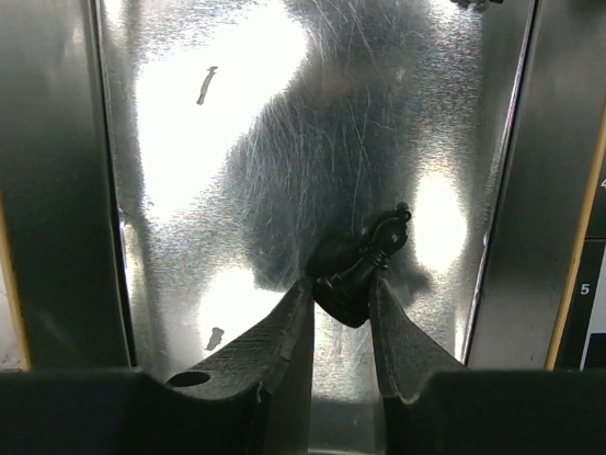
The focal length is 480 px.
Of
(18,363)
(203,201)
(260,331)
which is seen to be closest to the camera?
(260,331)

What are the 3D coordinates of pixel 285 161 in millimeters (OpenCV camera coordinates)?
(-5, -19, 141)

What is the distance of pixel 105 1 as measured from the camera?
0.425 feet

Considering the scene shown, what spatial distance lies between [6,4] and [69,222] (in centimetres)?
4.9

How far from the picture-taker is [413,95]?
130 mm

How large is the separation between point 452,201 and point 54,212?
10.5 centimetres

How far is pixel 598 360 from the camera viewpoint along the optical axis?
0.14 meters

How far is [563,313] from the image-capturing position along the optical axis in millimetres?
98

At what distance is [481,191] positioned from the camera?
0.454 ft

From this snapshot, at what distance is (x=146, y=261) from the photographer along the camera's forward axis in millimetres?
156

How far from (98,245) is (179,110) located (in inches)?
1.73

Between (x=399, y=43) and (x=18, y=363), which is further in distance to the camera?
(x=18, y=363)

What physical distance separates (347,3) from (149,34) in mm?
53

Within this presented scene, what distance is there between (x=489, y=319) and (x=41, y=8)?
0.480ft

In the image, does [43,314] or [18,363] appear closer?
[43,314]

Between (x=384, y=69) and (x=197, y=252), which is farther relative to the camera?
(x=197, y=252)

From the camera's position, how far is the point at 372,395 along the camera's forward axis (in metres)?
0.17

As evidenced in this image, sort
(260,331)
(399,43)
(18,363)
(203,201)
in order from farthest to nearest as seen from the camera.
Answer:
(18,363)
(203,201)
(399,43)
(260,331)

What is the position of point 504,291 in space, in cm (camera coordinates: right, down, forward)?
(6.3, 2.0, 14.3)

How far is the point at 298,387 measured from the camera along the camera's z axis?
0.295 ft

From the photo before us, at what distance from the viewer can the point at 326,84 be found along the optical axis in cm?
13.2

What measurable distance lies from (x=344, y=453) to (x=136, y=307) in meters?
0.09

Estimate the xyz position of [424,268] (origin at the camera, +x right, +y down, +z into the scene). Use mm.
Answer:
(39, 13, 149)
